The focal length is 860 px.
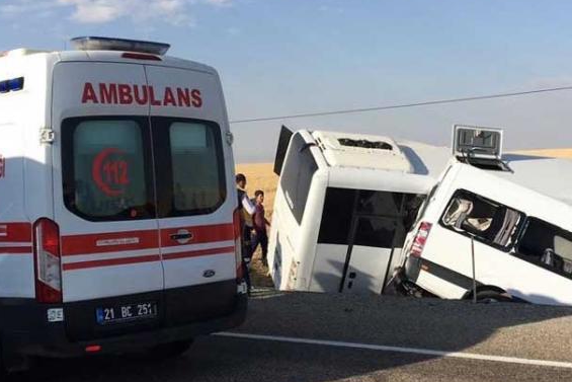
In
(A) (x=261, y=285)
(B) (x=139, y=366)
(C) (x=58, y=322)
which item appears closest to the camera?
(C) (x=58, y=322)

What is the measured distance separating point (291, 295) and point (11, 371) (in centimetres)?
543

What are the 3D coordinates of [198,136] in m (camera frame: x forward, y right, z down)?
(6.98, -0.70, -0.44)

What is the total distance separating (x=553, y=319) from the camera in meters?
9.03

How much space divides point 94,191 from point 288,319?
3962 mm

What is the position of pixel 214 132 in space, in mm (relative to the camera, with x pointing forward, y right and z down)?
(7106, -588, -482)

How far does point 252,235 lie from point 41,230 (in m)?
10.4

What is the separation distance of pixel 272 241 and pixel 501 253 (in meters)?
5.16

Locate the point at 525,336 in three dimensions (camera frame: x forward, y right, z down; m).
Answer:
(8.25, 2.34, 1.42)

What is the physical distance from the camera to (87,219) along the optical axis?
6285 millimetres

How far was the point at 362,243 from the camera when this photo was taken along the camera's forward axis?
41.4 feet

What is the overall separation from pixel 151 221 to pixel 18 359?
1417 mm

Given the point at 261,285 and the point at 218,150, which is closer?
the point at 218,150

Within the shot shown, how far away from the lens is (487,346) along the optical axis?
7.92 meters

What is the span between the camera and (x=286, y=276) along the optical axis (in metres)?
13.2

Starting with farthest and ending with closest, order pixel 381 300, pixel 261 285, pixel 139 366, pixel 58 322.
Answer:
pixel 261 285
pixel 381 300
pixel 139 366
pixel 58 322

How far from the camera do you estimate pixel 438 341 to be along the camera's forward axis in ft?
26.9

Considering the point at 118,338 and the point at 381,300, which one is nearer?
the point at 118,338

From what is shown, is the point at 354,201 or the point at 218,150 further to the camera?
the point at 354,201

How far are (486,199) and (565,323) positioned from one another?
250 cm

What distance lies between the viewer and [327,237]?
1240 cm

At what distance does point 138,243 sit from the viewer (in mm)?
6510

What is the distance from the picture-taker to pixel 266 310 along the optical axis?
10.4 meters
